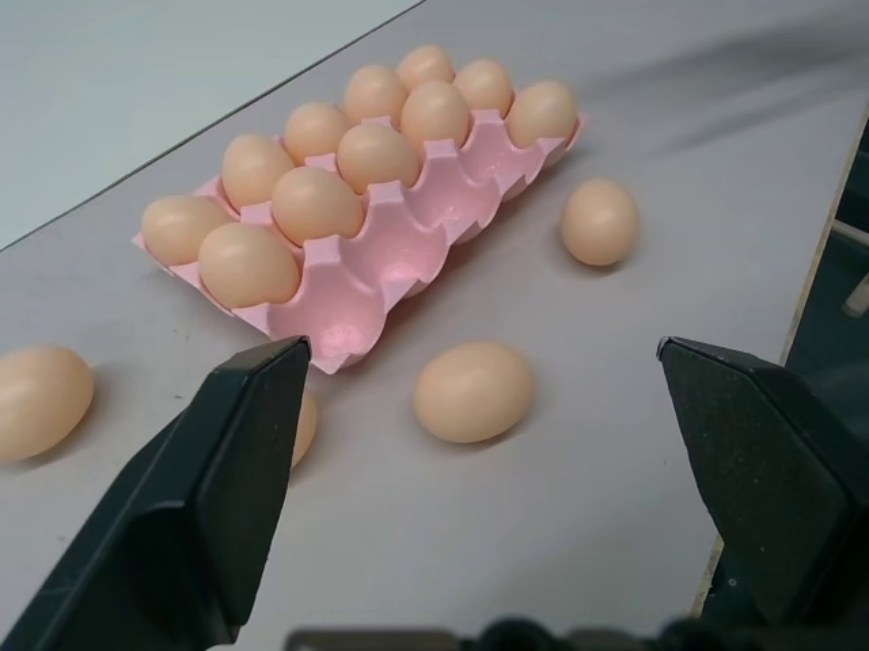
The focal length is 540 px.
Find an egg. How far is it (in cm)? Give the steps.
Position in the image: (475, 389)
Endpoints: (414, 392), (534, 392)
Span in pixels = 534 - 414 = 120 px
Physical span ≈ 4.6 cm
Distance = focal length · physical span / span in pixels = 540 · 4.6 / 120 = 20.7 cm
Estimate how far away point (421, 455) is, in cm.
21.1
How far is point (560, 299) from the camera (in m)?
0.260
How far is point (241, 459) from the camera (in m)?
0.069
